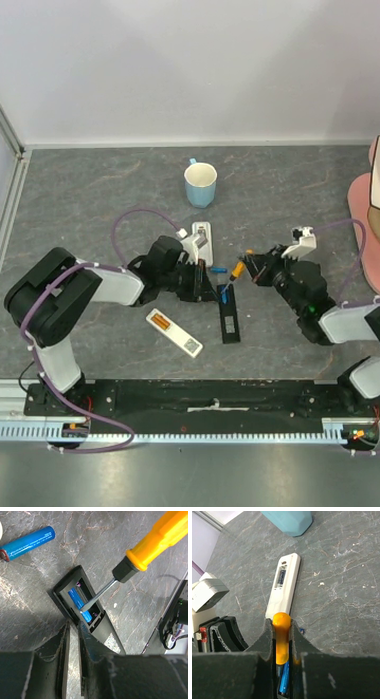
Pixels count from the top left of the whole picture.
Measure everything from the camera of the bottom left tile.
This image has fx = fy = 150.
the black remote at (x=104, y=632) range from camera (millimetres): 175
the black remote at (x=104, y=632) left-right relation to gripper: right
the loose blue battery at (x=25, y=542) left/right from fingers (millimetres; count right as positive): -31
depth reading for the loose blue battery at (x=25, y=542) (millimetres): 103
